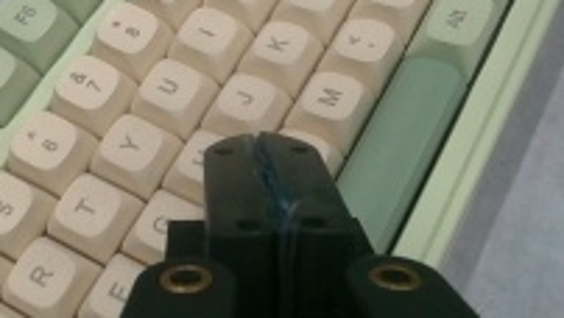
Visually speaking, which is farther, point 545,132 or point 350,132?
point 545,132

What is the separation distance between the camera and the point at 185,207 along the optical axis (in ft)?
0.45

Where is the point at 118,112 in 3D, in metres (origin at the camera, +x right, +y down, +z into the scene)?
(-0.042, -0.012, 0.155)

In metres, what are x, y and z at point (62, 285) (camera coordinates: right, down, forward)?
(-0.049, 0.028, 0.130)

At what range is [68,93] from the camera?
151mm

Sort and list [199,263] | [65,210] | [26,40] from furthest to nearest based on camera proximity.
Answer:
[26,40]
[65,210]
[199,263]

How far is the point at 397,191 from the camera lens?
14.0 cm

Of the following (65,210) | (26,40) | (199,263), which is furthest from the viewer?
(26,40)

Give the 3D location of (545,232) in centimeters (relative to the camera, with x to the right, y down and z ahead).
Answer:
(6.8, 2.0, 16.3)

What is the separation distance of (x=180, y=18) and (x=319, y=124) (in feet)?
0.17

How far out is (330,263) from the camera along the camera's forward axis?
3.45 inches

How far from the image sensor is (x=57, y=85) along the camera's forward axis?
5.98 inches

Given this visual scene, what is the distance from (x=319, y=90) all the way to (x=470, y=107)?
0.04m

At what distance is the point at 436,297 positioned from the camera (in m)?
0.08

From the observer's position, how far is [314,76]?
0.16 meters

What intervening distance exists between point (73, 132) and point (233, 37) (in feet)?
0.16

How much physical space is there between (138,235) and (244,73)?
51 mm

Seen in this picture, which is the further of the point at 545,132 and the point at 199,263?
the point at 545,132

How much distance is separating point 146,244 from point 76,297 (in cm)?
2.0

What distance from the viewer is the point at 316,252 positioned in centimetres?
8.7

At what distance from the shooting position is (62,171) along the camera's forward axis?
143 mm

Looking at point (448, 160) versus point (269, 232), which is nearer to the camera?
point (269, 232)
